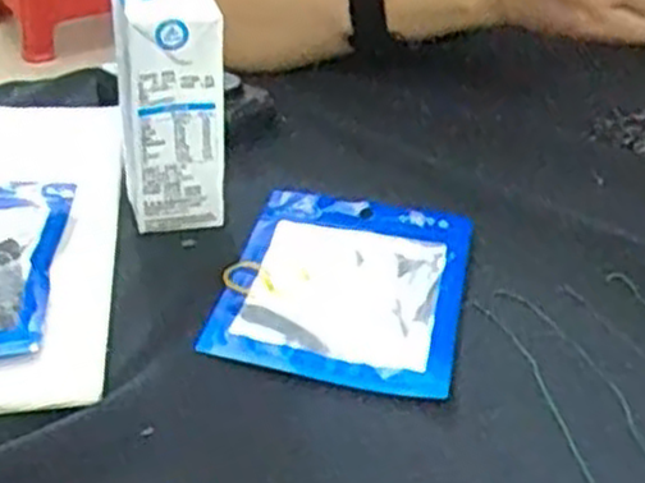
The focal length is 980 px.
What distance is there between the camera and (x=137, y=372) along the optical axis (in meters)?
0.370

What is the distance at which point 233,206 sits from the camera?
1.572 feet

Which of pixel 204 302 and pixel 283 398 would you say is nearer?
pixel 283 398

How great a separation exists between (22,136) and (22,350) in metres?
0.249

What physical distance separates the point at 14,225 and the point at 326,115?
194 mm

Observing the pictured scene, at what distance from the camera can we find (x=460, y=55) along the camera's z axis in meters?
0.572

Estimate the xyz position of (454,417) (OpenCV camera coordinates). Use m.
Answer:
(0.048, 0.064, 0.362)

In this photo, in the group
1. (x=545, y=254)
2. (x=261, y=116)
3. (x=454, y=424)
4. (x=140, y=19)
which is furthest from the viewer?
(x=261, y=116)

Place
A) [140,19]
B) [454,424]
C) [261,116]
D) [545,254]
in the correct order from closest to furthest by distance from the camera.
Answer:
[454,424] → [140,19] → [545,254] → [261,116]

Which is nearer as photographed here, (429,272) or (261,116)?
(429,272)

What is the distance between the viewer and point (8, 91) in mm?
581

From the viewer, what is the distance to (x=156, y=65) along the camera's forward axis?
40.9 cm

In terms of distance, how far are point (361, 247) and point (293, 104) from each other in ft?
0.468

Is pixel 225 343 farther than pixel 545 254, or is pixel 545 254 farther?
pixel 545 254

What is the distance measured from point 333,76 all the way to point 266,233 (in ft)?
0.510

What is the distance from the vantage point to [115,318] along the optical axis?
0.398 meters

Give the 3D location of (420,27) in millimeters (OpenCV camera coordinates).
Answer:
(56, -123, 570)

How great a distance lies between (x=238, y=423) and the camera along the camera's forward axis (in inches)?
13.93

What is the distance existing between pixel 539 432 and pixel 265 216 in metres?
0.167

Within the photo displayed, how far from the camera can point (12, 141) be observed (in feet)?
1.938

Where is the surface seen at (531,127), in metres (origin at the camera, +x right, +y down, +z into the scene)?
(0.111, -0.061, 0.537)

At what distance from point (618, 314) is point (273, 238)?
0.500 ft

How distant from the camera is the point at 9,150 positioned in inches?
23.65
